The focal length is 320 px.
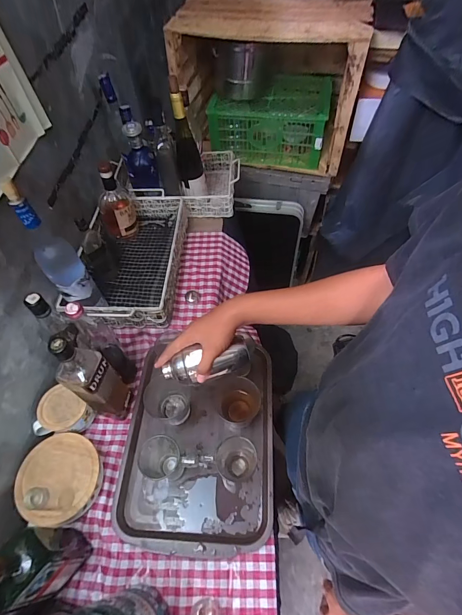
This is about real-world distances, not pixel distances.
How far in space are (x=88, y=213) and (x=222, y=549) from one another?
33.05 inches

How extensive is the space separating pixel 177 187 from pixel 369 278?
29.24 inches

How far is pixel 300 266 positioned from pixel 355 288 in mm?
1310

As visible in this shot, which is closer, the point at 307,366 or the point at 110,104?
the point at 110,104

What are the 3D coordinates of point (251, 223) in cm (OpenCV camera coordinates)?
(7.8, -32.2, 123.3)

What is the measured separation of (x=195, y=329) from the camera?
0.527m

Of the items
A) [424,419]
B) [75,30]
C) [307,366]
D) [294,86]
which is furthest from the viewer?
[307,366]

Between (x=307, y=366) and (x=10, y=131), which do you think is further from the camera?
(x=307, y=366)

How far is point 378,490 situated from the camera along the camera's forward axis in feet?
0.909

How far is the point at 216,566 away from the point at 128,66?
62.12 inches

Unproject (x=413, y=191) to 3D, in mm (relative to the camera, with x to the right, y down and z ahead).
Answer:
(646, -411, 1151)

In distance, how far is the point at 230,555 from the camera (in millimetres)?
565

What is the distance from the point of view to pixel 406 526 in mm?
254

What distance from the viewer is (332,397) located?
0.384 m

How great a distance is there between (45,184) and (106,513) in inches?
27.54

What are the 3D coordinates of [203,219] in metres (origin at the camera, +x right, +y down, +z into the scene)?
(-0.085, -0.279, 1.020)

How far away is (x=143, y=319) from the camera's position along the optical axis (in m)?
0.764

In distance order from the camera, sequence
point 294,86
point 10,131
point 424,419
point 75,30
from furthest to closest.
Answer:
point 294,86 → point 75,30 → point 10,131 → point 424,419

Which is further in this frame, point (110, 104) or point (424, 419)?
point (110, 104)

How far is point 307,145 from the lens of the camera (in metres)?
1.170

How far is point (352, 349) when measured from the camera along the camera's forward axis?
398 mm

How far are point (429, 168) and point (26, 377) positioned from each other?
1323mm

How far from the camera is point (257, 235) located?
49.65 inches
